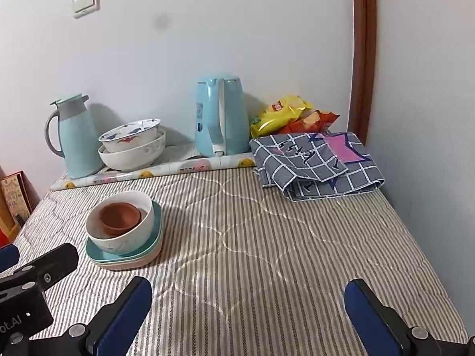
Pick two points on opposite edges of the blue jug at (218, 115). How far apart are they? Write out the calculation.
Physical span ≈ 12.6 cm
Edge pixels: (195, 118), (246, 113)
Apparent span = √((246 − 195)² + (118 − 113)²) = 51 px
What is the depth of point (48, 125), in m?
0.47
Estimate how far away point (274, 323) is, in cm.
29.0
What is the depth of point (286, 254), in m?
0.38
